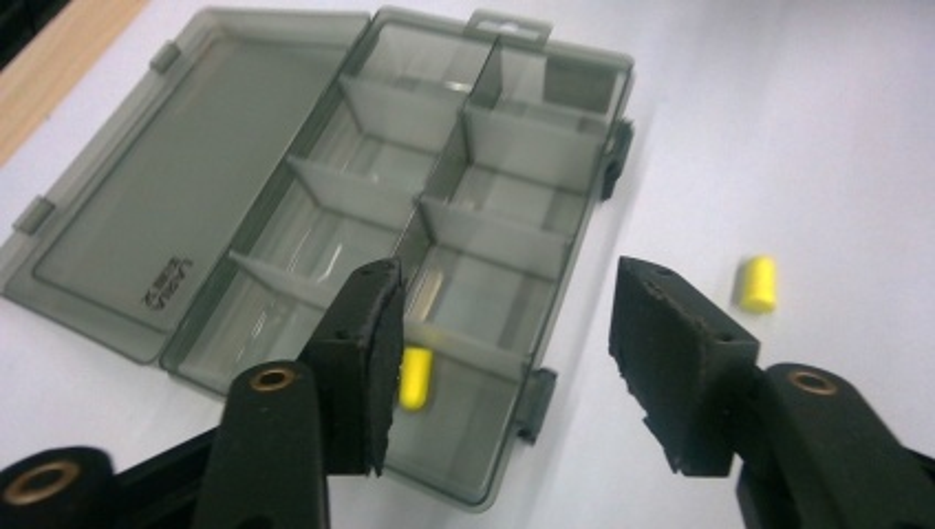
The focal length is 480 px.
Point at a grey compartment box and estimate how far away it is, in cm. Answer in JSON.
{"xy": [323, 142], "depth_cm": 23.1}
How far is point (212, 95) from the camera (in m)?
0.281
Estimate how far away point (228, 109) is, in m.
0.276
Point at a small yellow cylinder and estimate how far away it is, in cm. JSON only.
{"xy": [417, 355], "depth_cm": 19.9}
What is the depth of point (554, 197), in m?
0.237
